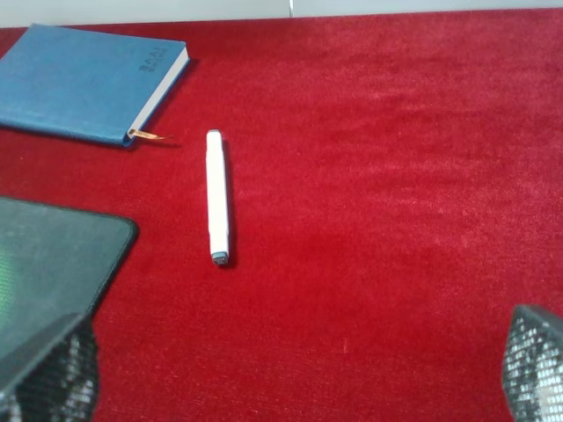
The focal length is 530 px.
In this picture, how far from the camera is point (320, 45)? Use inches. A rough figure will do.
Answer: Approximately 24 inches.
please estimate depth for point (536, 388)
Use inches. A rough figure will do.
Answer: Approximately 5 inches.
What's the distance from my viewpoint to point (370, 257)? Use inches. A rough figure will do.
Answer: Approximately 17 inches.
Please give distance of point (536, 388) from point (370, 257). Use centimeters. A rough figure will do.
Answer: Approximately 32 centimeters.
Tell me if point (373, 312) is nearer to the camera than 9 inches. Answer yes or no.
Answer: No.
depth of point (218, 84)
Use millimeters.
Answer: Approximately 590 millimeters.
